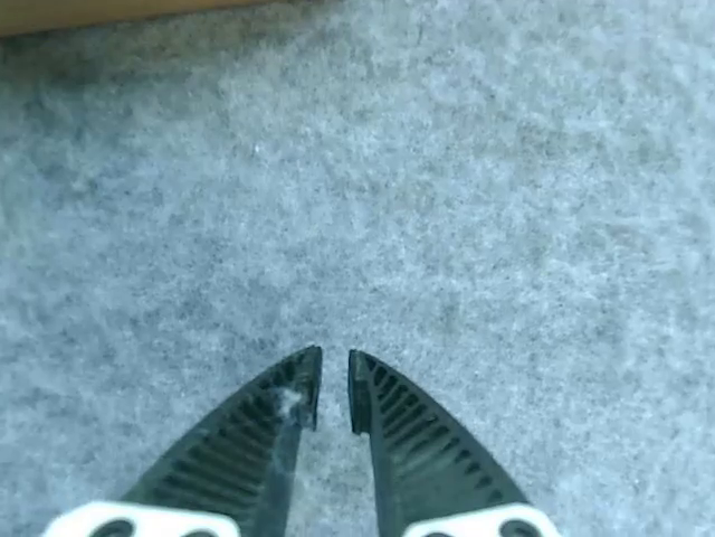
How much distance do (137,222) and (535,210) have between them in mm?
110

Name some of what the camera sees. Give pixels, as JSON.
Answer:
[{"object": "box", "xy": [111, 12]}]

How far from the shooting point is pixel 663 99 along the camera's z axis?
0.152 meters

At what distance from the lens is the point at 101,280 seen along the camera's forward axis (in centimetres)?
13.3

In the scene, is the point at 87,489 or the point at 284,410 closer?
the point at 284,410

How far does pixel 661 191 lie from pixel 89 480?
17.4 centimetres

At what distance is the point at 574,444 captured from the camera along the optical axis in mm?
137

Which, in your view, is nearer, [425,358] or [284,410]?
[284,410]

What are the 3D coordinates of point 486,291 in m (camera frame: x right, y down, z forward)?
(0.032, 0.006, 0.140)

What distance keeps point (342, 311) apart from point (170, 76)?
0.082 meters

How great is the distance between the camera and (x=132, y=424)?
0.129 meters

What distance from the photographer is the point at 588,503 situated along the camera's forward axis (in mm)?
135

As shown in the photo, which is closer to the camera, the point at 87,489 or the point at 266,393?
the point at 266,393

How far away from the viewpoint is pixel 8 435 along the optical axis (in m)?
0.126

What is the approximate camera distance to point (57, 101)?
138mm

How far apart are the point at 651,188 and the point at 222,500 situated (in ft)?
0.457

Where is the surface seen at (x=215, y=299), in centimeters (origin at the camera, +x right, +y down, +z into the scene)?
(-4.1, 0.8, 13.5)

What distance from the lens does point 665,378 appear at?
141 millimetres
